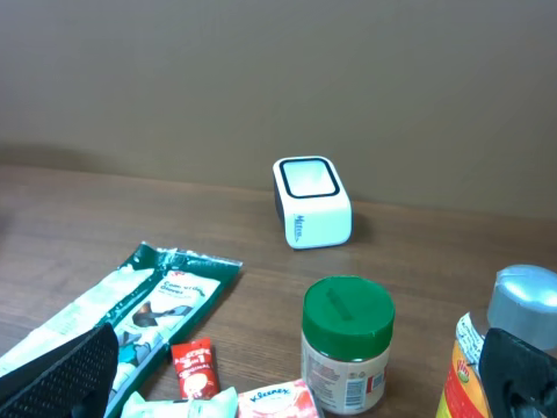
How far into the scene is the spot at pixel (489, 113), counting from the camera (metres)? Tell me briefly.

Its depth is about 0.514 m.

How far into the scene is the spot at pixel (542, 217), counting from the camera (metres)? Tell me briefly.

Its depth is about 0.552 m.

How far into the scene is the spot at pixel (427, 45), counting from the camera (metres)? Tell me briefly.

Its depth is about 0.502 m.

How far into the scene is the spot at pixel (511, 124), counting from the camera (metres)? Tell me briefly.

Its depth is about 0.511 m.

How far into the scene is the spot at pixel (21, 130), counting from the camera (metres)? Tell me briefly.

Its depth is about 0.785 m.

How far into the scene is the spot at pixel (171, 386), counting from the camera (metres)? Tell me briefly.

Its depth is about 0.308 m.

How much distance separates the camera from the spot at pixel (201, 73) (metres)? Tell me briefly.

Depth: 0.620 m.

